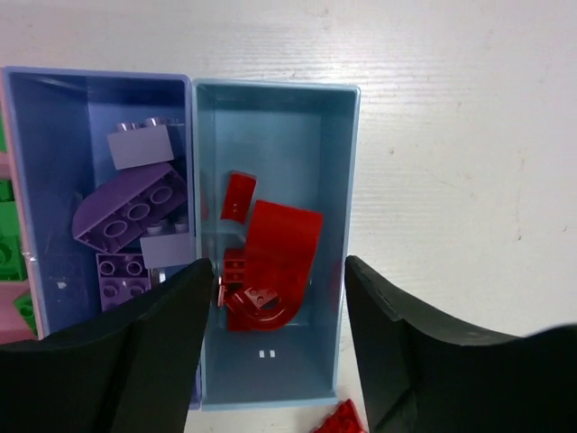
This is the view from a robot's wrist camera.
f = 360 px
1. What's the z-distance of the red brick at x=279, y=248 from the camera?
The camera is 21.7 cm from the red brick at x=279, y=248.
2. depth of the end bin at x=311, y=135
22.9 cm, roughly.
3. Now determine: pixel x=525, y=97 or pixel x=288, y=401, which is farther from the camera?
It's pixel x=525, y=97.
